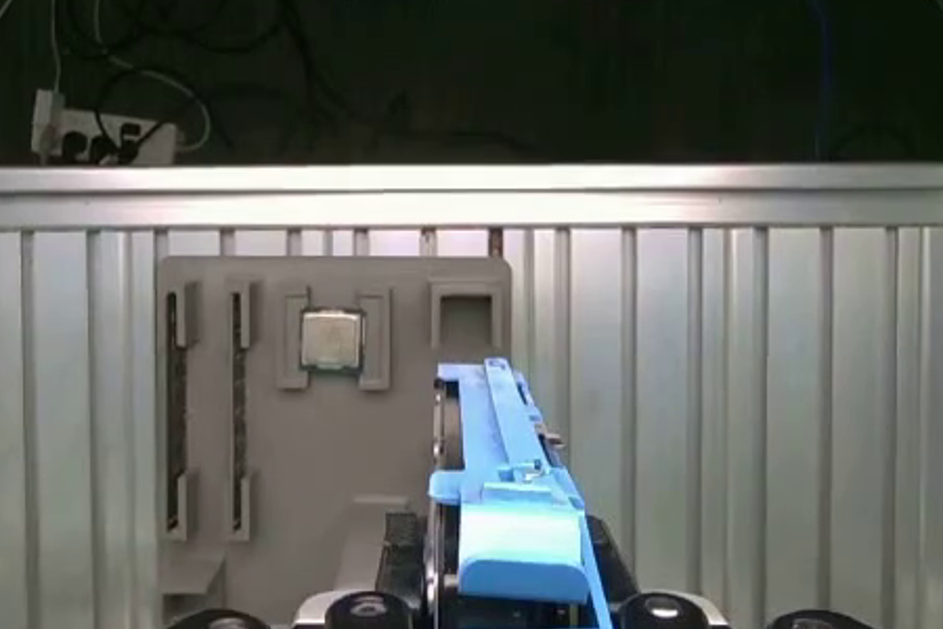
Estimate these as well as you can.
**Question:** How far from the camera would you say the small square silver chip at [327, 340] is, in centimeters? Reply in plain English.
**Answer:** The depth of the small square silver chip at [327, 340] is 47.3 cm.

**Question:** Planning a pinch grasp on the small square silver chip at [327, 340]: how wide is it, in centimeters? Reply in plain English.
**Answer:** In reality, the small square silver chip at [327, 340] is 3.5 cm wide.

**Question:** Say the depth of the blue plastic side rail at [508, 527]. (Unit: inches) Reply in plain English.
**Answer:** The blue plastic side rail at [508, 527] appears at a camera distance of 5.0 in.

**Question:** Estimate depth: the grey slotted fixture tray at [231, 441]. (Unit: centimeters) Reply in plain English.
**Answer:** The grey slotted fixture tray at [231, 441] is at a depth of 46.6 cm.

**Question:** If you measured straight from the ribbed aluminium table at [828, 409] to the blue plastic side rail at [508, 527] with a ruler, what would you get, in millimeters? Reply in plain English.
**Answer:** Straight-line distance, the ribbed aluminium table at [828, 409] to the blue plastic side rail at [508, 527]: 438 mm.

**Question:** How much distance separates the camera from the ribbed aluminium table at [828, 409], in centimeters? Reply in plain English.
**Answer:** The z-distance from the camera to the ribbed aluminium table at [828, 409] is 50.0 cm.

